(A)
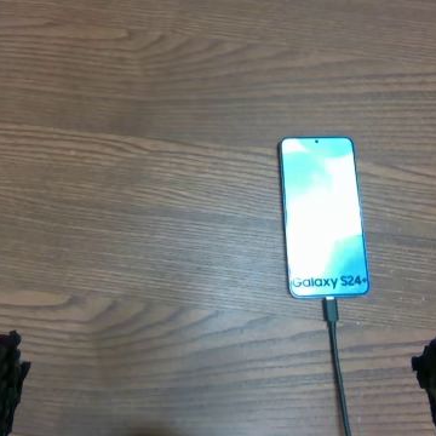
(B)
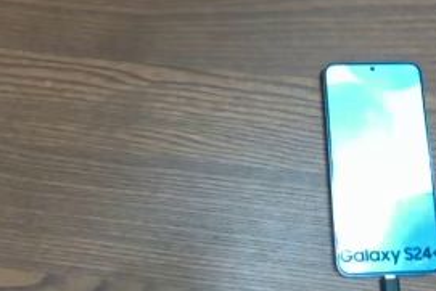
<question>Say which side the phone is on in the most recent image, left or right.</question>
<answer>Right</answer>
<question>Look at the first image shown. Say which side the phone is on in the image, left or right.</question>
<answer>Right</answer>
